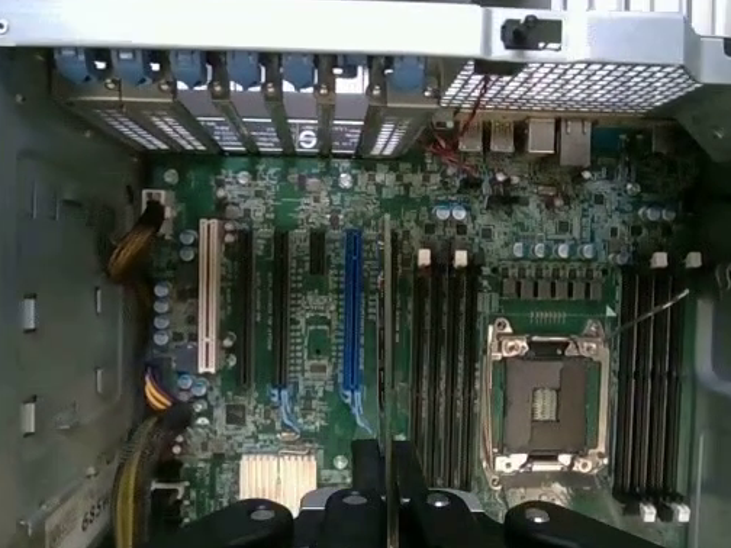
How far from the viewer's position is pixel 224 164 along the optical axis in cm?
32.7

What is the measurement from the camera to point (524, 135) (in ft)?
1.036

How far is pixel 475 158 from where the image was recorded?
0.336m

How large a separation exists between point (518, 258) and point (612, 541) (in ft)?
0.843

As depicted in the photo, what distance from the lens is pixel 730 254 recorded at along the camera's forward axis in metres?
0.322

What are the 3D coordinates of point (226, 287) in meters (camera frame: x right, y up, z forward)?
(-0.080, -0.008, 0.328)

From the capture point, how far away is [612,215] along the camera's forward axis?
344 mm

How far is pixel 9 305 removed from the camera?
0.620ft

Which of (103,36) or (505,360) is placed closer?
(103,36)

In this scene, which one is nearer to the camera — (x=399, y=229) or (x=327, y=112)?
(x=327, y=112)

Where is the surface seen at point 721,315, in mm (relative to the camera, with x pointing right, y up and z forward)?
(205, -24, 335)

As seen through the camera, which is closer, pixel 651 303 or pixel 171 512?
pixel 171 512

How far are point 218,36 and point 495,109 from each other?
169 mm

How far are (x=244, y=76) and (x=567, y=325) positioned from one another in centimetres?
23.6

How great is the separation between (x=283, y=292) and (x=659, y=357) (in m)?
0.224

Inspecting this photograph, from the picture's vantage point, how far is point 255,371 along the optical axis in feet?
1.082

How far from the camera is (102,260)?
0.894ft

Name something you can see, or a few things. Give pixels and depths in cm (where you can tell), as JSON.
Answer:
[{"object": "CPU socket", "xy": [541, 403], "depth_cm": 34.1}, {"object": "ram", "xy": [387, 350]}]
